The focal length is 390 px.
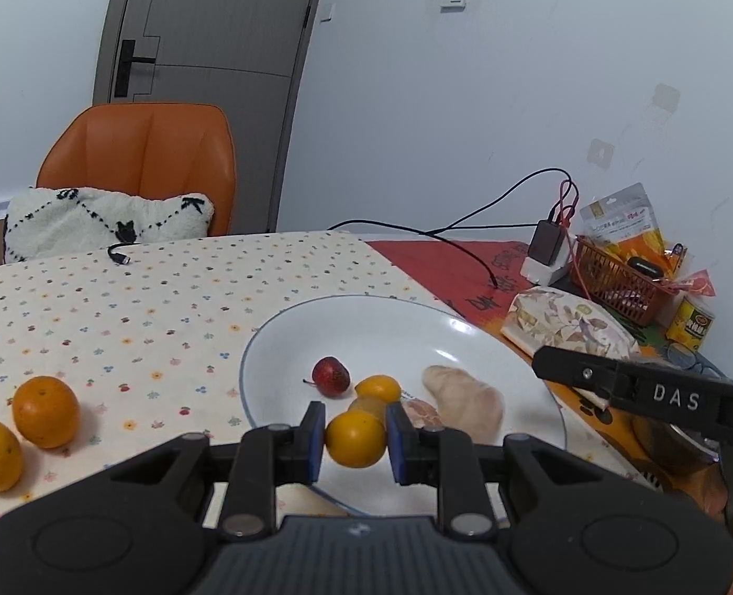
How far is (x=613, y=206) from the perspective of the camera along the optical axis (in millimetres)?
625

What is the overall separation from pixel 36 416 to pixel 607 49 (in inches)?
40.68

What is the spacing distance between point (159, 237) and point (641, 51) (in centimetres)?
106.2

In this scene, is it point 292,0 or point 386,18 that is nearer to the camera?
point 386,18

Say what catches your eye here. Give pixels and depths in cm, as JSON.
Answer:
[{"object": "worktop", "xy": [101, 304], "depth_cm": 28.9}, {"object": "kumquat", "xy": [356, 439], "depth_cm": 12.9}]

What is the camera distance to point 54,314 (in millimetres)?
260

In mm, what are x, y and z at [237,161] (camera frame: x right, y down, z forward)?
(-571, -617, 1610)

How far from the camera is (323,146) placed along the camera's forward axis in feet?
4.856

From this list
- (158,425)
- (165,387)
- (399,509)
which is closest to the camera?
(399,509)

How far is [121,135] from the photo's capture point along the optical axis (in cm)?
69.9

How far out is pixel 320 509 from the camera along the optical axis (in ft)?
0.591

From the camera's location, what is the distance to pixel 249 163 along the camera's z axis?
1.651 metres

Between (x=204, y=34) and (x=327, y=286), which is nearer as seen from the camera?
(x=327, y=286)

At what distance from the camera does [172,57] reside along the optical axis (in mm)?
1196

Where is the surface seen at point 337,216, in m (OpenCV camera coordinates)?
(-0.108, -0.310, 1.466)

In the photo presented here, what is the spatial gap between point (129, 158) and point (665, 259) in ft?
3.670

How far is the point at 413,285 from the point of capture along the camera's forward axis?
448 millimetres

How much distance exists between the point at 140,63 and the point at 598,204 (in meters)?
1.594
